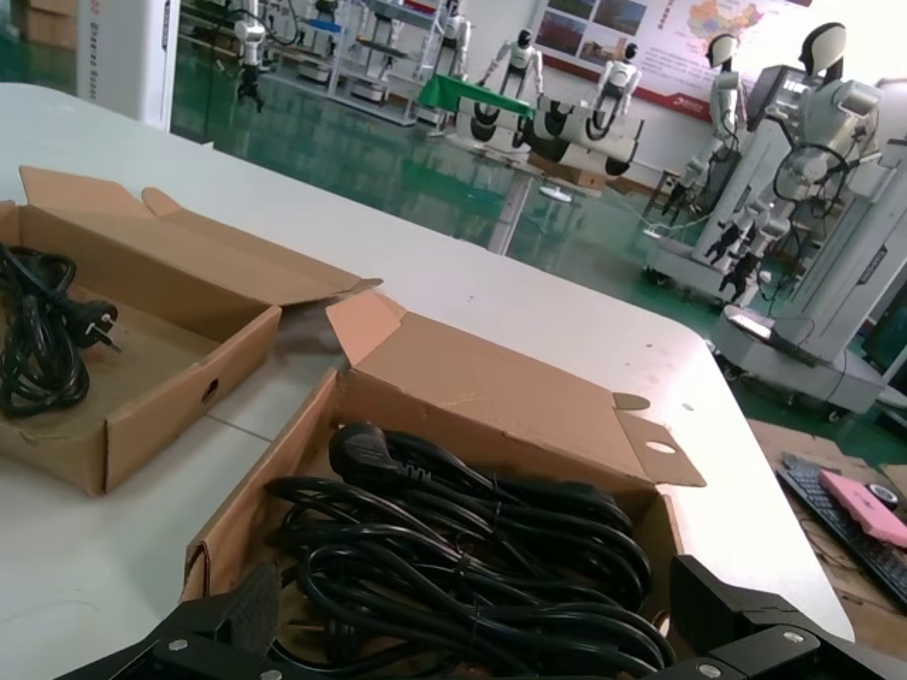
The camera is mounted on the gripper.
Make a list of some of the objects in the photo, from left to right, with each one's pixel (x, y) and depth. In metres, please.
black power cable: [43, 369], 0.340 m
open cardboard box: [199, 301], 0.439 m
metal shelf rack: [353, 61], 4.515 m
black power cable: [417, 551], 0.280 m
green cloth: [444, 92], 3.935 m
small humanoid robot: [457, 36], 4.231 m
open cardboard box: [485, 403], 0.418 m
small humanoid robot: [523, 57], 4.026 m
wall poster: [577, 37], 4.216 m
small humanoid robot: [620, 80], 3.922 m
small humanoid robot: [727, 109], 2.363 m
small humanoid robot: [834, 115], 1.732 m
pink box: [873, 516], 1.034 m
black keyboard: [885, 563], 0.966 m

